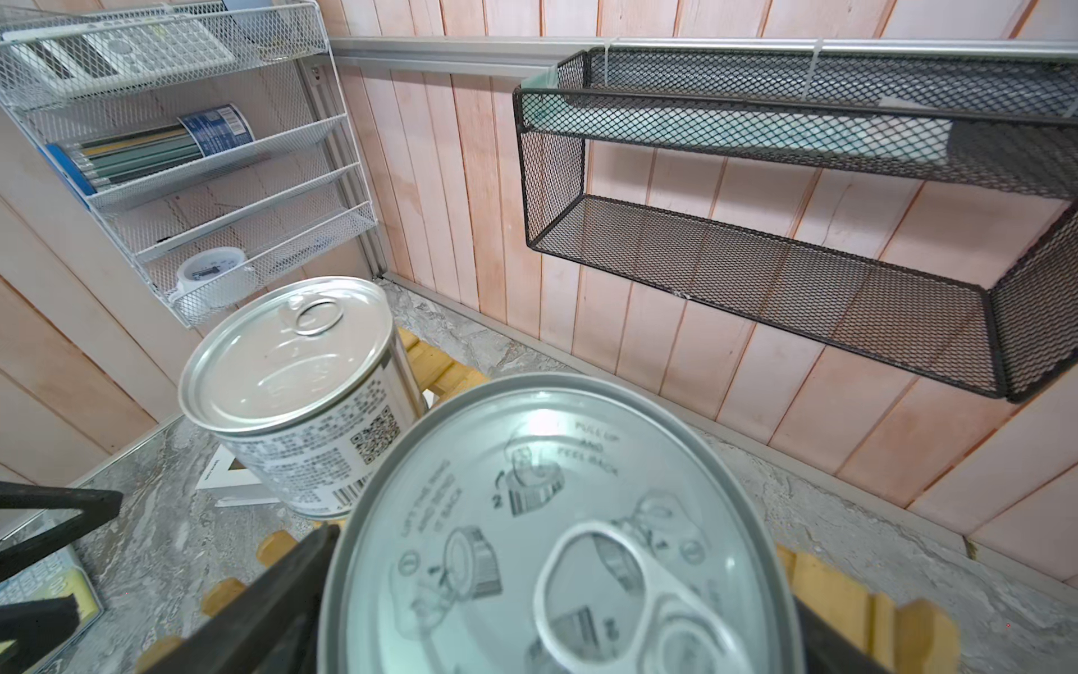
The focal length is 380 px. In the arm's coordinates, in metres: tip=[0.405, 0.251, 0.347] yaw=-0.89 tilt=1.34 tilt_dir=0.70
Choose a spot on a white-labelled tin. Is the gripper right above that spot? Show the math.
White-labelled tin: pixel (297, 382)
Going straight down, the gripper lands: below the picture
Offset right in the picture ≈ -0.079 m
Offset up in the picture ≈ 0.051 m
Picture right, in the arm's axes = (cos(yaw), sin(yaw)) = (cos(-0.89), sin(-0.89)) = (0.629, -0.777)
Picture up, in the arm's axes = (-sin(yaw), cos(yaw)) = (0.777, 0.629)
Move = offset right · picture right + offset up · picture up = -0.079 · (0.629, -0.777) + 0.051 · (0.777, 0.629) = (-0.010, 0.093) m
Goal = tip + move = (0.405, 0.251) + (-0.010, 0.093) = (0.395, 0.344) m
Length of the move = √((-0.010)² + 0.093²) = 0.094 m
Lined up (within 0.02 m)? 0.094 ≥ 0.02, so no
